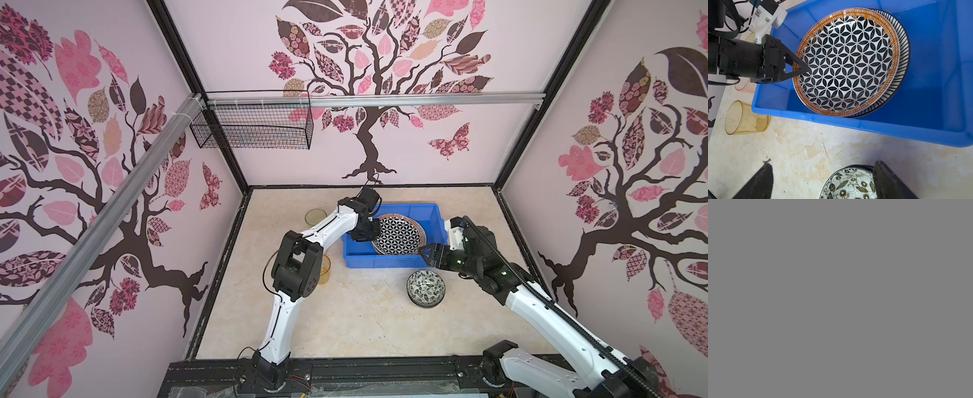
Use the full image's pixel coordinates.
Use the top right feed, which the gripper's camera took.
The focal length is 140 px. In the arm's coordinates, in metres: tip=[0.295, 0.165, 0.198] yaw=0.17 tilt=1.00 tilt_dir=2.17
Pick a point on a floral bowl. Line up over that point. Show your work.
Floral bowl: at (849, 193)
Where the gripper would land: (880, 158)
Error right in the image ≈ -0.040 m
Error up in the image ≈ -0.043 m
Image right, in the arm's axes = (cos(yaw), sin(yaw)) = (cos(0.17), sin(0.17)) = (0.986, 0.169)
Image up, in the arm's axes = (-sin(yaw), cos(yaw)) = (-0.169, 0.986)
Move = error right × image right + error up × image up = -0.040 × (0.986, 0.169) + (-0.043) × (-0.169, 0.986) = (-0.032, -0.049) m
Goal = tip + move = (0.295, 0.165) + (-0.032, -0.049) = (0.263, 0.116) m
Length of the move = √((-0.032)² + (-0.049)²) = 0.059 m
Lined up before the move (within 0.02 m)? 0.059 ≥ 0.02, so no
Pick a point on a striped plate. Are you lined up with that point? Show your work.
Striped plate: at (903, 57)
Where the gripper would land: (880, 158)
Error right in the image ≈ 0.067 m
Error up in the image ≈ 0.130 m
Image right, in the arm's axes = (cos(yaw), sin(yaw)) = (cos(0.17), sin(0.17)) = (0.986, 0.169)
Image up, in the arm's axes = (-sin(yaw), cos(yaw)) = (-0.169, 0.986)
Move = error right × image right + error up × image up = 0.067 × (0.986, 0.169) + 0.130 × (-0.169, 0.986) = (0.044, 0.140) m
Goal = tip + move = (0.295, 0.165) + (0.044, 0.140) = (0.339, 0.305) m
Length of the move = √(0.044² + 0.140²) = 0.147 m
Lined up (within 0.02 m)? 0.147 ≥ 0.02, so no
